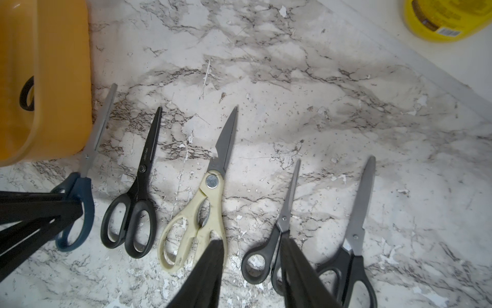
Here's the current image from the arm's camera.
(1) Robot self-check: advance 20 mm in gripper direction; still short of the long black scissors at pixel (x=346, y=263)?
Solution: Yes
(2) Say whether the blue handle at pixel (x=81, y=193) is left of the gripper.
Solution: Yes
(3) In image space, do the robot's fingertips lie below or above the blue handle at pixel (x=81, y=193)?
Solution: The robot's fingertips appear below the blue handle at pixel (x=81, y=193) in the photo.
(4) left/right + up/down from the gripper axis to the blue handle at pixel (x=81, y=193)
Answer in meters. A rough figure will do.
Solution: To center the blue handle at pixel (x=81, y=193) on the tool axis, the gripper moves 0.16 m to the left and 0.02 m down.
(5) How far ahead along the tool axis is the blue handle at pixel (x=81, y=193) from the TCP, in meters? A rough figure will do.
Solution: 0.07 m forward.
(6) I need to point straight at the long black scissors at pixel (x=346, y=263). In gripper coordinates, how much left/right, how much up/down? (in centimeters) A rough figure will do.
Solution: Go 10 cm to the right and 9 cm down.
